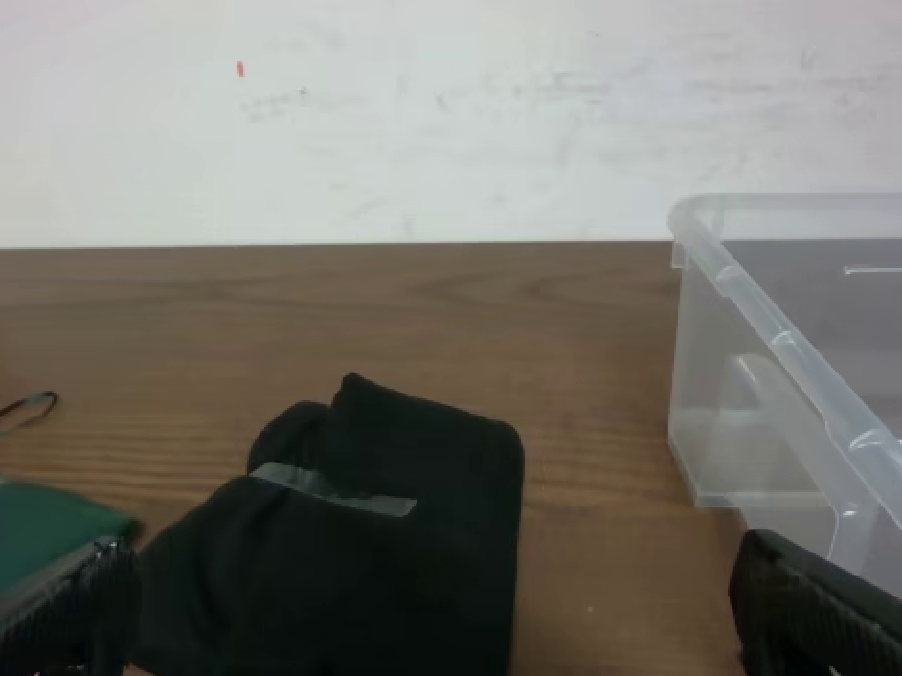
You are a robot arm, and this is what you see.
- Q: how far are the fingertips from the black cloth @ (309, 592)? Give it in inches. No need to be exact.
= 6
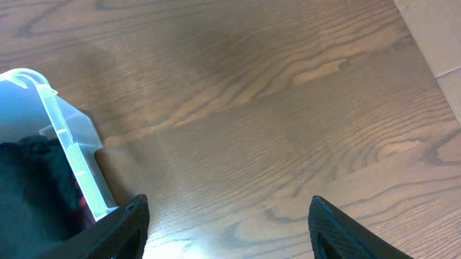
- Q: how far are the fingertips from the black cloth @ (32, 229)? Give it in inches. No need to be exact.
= 11
